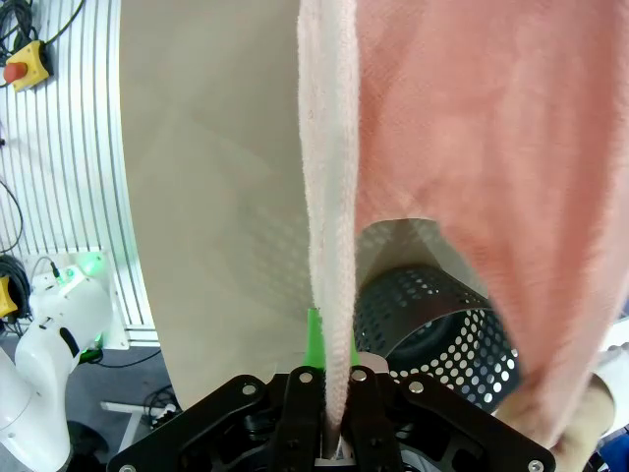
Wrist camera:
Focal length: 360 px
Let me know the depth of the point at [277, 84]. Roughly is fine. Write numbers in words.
four hundred forty-four millimetres

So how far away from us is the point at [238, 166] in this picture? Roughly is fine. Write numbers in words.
four hundred seventy-eight millimetres

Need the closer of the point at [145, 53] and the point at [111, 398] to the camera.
the point at [145, 53]

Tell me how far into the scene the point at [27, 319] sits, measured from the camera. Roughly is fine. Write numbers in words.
six hundred fifty-four millimetres

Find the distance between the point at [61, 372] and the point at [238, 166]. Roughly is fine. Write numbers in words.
four hundred fifty-five millimetres

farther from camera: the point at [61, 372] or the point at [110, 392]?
the point at [110, 392]

